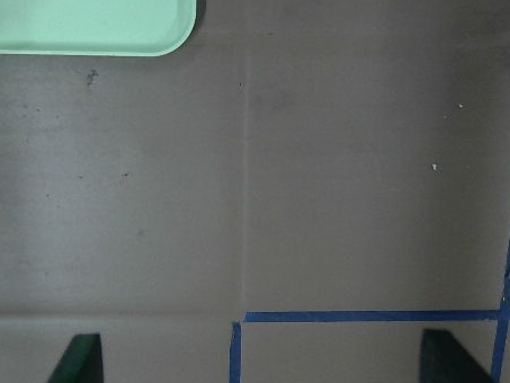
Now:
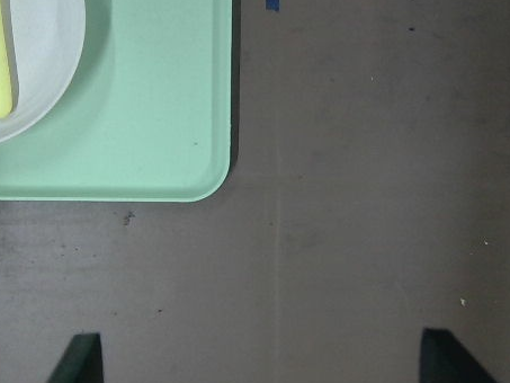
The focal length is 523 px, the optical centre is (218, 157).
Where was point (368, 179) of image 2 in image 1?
[342, 36]
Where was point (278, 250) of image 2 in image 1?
[248, 112]
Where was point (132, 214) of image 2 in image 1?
[95, 73]
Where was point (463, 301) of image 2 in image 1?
[435, 166]
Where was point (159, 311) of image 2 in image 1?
[126, 175]
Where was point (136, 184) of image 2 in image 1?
[99, 39]
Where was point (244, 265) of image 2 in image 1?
[213, 127]
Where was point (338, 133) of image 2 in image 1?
out of view
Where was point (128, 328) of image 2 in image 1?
[95, 192]
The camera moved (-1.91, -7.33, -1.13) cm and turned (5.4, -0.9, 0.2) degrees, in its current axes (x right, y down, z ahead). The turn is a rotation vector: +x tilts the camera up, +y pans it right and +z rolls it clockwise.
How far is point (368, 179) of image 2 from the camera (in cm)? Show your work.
In image 1: (342, 36)
Lens distortion: small
Corrected for the turn = (342, 36) rotated by (-5.4, 0.9, -0.2) degrees = (348, 86)
Disparity in y = 86 - 179 = -93 px
Pixels from centre = 86 - 157 = -71 px
Depth = (focal length * move down - pixels from centre * move ahead) / disparity = (523 * (-7.33) - (-71) * (-1.13)) / (-93) = (-3833.59 - 80.23) / (-93) = -3913.82 / (-93) = 42.1 cm
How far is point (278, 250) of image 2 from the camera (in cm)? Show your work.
In image 1: (248, 112)
Lens distortion: small
Corrected for the turn = (248, 112) rotated by (-5.4, 0.9, -0.2) degrees = (256, 161)
Disparity in y = 161 - 250 = -89 px
Pixels from centre = 161 - 157 = 4 px
Depth = (focal length * move down - pixels from centre * move ahead) / disparity = (523 * (-7.33) - 4 * (-1.13)) / (-89) = (-3833.59 - (-4.52)) / (-89) = -3829.07 / (-89) = 43.0 cm
